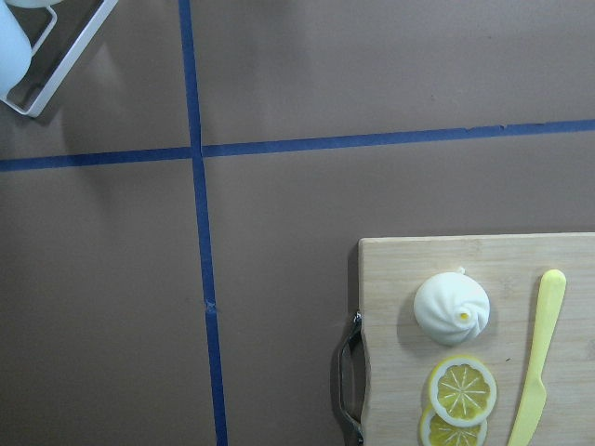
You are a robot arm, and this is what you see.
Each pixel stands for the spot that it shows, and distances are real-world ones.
Measure how far the spot at (425, 130) and the spot at (198, 124) are from each other. No need to be exact. -> roughly 0.20 metres
Camera distance of the spot at (425, 130)? No need to be exact. -> roughly 0.38 metres
How far does the spot at (184, 59) lie from the point of view of this shot? No need to be exact. -> roughly 0.37 metres
What distance is the spot at (152, 248) from the camera at? No need to be exact. -> roughly 0.37 metres
How far off is the spot at (442, 334) from whoever took this picture? No need to be exact. -> roughly 0.34 metres
Estimate the distance from the camera to the spot at (73, 51). No need to be exact. -> roughly 0.36 metres
